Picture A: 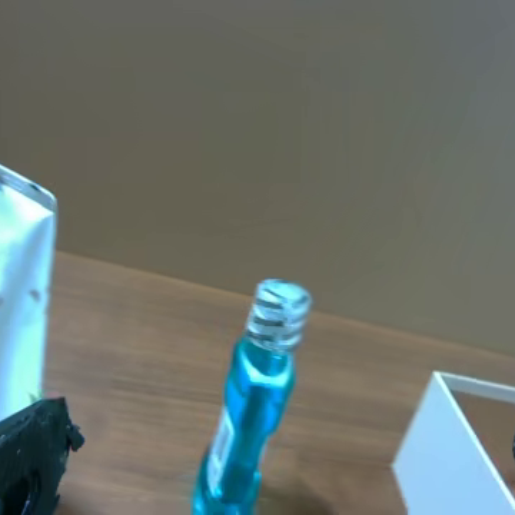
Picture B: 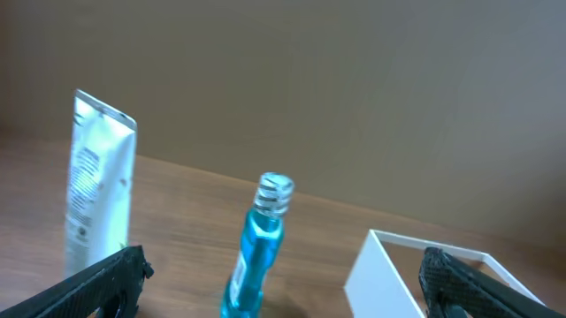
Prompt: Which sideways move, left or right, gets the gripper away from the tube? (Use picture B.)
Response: Right

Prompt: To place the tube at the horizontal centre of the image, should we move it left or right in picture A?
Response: Right

